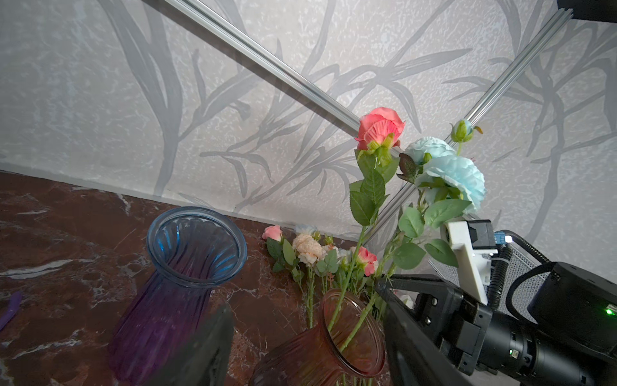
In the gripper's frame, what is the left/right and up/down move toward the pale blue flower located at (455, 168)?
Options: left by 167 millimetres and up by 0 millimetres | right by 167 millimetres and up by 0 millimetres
right by 167 millimetres and up by 0 millimetres
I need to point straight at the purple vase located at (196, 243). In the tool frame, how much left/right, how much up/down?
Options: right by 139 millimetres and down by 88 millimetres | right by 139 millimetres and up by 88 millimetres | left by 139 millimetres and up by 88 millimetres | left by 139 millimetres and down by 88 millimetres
left by 139 millimetres and down by 88 millimetres
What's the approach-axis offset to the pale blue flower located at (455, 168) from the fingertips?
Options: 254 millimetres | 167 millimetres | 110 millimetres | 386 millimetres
167 millimetres
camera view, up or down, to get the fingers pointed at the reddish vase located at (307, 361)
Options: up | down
down
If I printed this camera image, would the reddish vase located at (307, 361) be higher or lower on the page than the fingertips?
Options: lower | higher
lower
